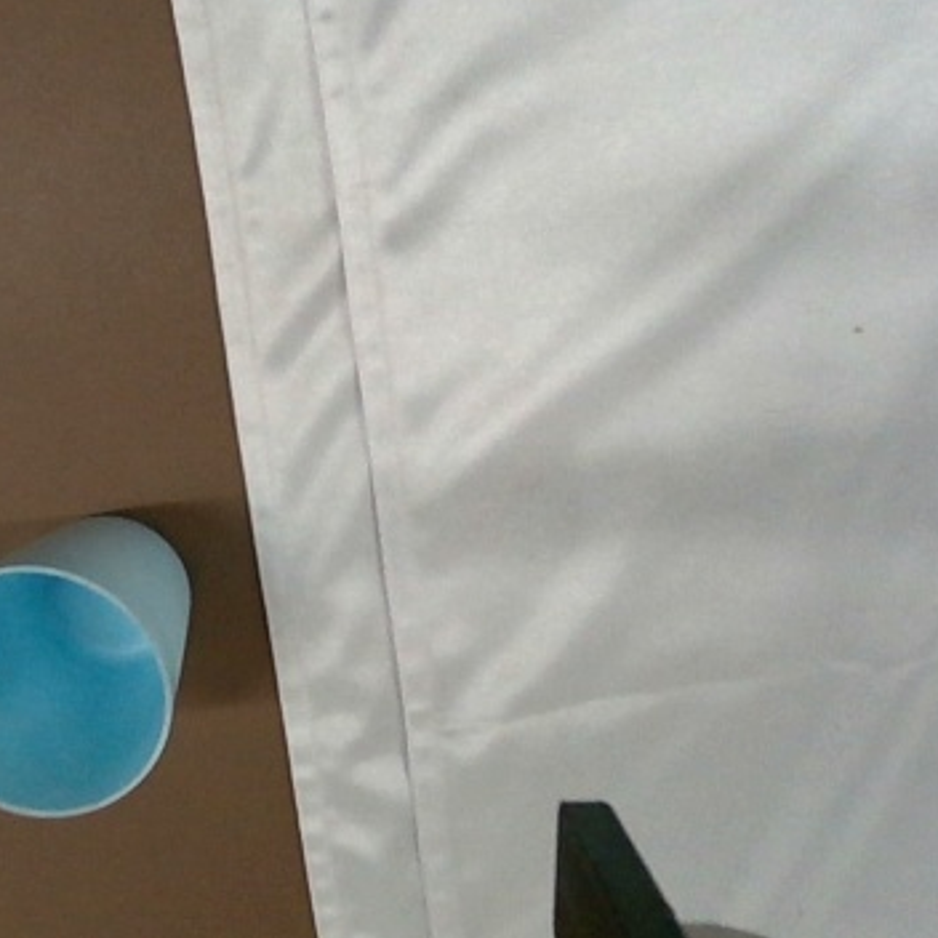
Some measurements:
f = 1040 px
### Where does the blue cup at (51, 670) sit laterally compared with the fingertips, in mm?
Left by 82 millimetres.

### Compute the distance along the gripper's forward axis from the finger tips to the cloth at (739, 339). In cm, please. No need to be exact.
Roughly 17 centimetres.

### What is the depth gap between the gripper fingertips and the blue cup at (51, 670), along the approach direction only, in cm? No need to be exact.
Roughly 19 centimetres.

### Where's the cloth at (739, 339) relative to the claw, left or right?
Right.

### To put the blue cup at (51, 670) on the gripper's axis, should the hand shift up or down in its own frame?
Down.

